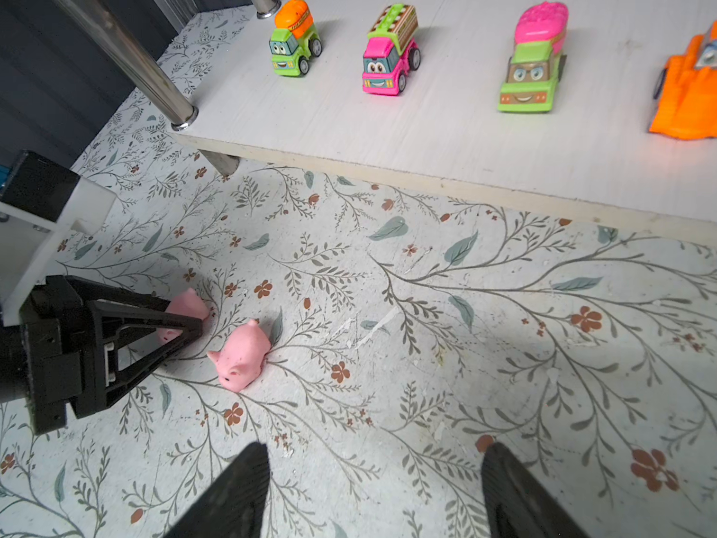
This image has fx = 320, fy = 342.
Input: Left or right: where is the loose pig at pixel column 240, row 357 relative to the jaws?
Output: Left.
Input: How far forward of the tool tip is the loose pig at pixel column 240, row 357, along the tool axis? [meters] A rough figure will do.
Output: 0.12 meters.
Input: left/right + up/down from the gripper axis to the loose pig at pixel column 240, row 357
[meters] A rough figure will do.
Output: 0.10 meters left; 0.06 meters down.
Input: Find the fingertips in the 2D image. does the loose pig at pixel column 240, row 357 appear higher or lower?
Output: Higher.
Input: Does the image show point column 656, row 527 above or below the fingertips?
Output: Below.
